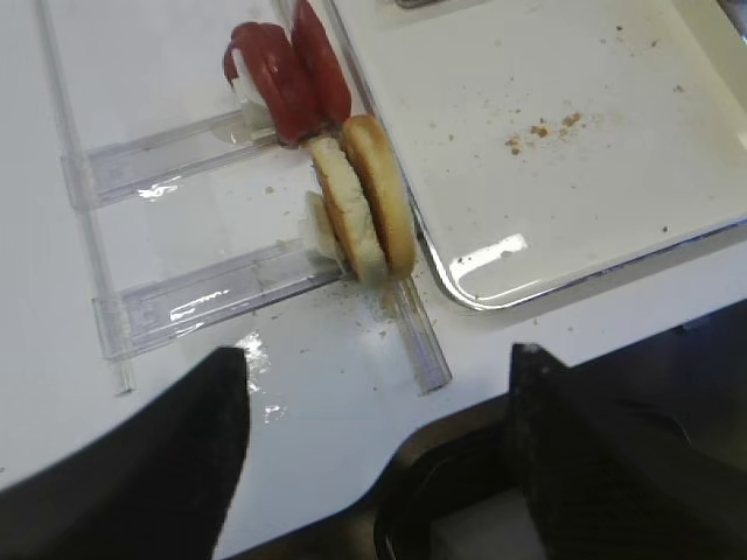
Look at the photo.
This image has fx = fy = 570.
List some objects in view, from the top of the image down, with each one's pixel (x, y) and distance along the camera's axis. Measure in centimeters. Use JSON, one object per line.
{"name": "red tomato slice", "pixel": [312, 46], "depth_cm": 34.2}
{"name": "red tomato slice", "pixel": [277, 74], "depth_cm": 33.5}
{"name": "white metal tray", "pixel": [542, 146], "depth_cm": 38.2}
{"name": "bread bun", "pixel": [368, 148], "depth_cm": 27.8}
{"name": "bread bun", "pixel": [346, 204], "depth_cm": 27.4}

